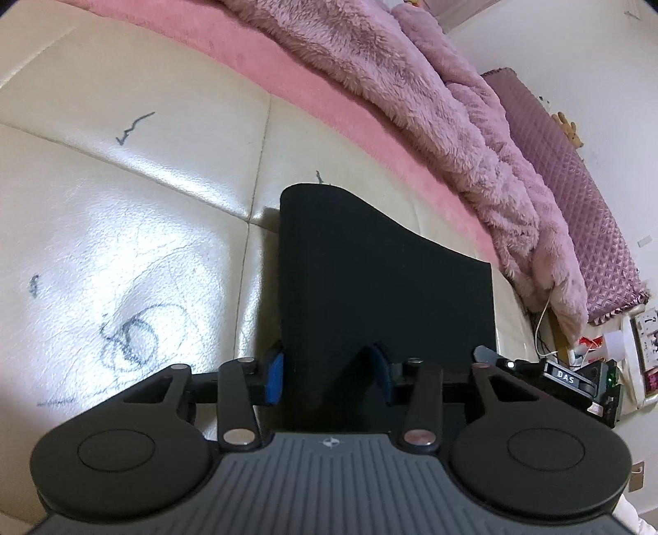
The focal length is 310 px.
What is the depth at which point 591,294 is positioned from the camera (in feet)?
3.347

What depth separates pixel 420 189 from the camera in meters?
0.428

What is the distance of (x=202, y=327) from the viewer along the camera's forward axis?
138 millimetres

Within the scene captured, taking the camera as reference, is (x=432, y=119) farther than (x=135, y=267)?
Yes

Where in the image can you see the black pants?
(382, 275)

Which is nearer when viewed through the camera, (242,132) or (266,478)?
(266,478)

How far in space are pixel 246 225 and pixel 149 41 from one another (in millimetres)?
206

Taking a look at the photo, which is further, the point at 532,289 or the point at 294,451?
the point at 532,289

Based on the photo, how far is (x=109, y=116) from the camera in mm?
138

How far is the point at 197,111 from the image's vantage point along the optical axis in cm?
19.4

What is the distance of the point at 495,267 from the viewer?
0.600m

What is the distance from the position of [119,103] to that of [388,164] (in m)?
0.323

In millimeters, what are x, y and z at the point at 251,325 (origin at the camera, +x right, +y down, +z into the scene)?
(-44, 27, 159)

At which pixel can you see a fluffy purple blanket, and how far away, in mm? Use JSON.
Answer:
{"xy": [432, 95], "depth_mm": 373}

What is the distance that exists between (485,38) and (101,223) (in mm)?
2547

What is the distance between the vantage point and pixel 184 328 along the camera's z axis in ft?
0.433

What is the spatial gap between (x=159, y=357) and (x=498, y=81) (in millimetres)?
2640

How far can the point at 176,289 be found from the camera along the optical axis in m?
0.136

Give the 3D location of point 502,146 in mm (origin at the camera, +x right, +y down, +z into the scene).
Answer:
(495, -377, 751)
